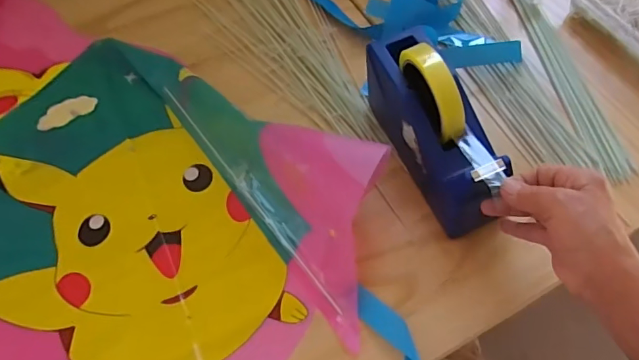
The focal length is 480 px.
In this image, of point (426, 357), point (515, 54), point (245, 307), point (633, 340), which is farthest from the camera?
point (515, 54)

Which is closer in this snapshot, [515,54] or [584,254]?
[584,254]

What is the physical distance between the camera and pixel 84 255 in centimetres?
53.8

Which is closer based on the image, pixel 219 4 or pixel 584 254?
pixel 584 254

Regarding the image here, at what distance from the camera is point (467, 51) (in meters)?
0.575

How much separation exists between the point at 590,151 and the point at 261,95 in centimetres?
38.9

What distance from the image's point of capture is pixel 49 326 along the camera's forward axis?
1.627ft

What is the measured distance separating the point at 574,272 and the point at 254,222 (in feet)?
1.051

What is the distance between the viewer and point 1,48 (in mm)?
721

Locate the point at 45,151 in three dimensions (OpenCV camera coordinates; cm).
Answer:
(-31.6, -3.2, 61.2)

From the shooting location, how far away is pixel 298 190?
486mm

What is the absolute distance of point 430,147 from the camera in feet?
1.501

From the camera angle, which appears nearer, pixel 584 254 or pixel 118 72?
pixel 584 254

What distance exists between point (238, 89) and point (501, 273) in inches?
15.18

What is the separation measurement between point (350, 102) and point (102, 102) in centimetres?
31.0

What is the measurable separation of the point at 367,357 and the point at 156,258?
0.784 feet

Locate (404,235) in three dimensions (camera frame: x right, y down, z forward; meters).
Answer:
(0.089, 0.058, 0.492)

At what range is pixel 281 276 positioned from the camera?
0.489 metres

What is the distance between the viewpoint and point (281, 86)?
0.617 meters

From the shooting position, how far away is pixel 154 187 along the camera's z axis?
0.561 metres

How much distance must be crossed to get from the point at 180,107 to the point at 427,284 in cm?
35.8

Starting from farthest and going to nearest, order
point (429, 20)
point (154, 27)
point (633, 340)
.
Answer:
1. point (154, 27)
2. point (429, 20)
3. point (633, 340)

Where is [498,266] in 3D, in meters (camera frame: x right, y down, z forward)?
(0.177, 0.086, 0.456)
